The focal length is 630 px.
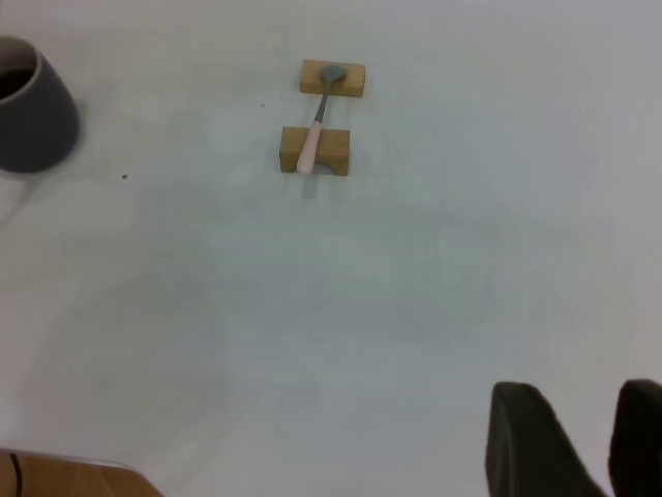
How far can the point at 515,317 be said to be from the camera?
0.49 metres

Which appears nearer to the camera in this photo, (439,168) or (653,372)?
(653,372)

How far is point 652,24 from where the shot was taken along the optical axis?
0.65 metres

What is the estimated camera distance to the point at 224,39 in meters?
0.63

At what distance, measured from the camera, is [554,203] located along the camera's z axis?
21.37 inches

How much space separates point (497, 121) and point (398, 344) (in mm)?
241

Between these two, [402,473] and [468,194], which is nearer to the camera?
[402,473]

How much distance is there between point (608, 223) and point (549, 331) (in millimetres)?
118

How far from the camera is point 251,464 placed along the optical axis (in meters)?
0.44

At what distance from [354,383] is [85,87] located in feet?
1.24

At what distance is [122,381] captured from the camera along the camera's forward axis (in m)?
0.47

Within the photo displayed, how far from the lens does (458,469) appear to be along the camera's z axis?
1.435ft

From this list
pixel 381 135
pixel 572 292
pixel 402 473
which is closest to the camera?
pixel 402 473

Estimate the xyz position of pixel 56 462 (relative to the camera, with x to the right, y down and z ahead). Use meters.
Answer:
(-0.186, 0.144, 0.440)

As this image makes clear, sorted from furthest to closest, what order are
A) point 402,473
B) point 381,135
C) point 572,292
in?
point 381,135 > point 572,292 > point 402,473

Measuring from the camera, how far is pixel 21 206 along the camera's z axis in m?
0.54

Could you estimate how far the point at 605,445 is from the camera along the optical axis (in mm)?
447

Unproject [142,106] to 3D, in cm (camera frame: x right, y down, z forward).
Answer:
(-17.0, -13.7, 58.9)

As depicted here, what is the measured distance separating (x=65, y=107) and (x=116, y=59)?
0.370 ft

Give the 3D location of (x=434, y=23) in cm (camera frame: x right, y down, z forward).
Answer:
(11.1, -23.4, 64.4)

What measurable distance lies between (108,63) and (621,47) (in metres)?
0.50

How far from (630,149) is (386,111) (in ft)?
0.73
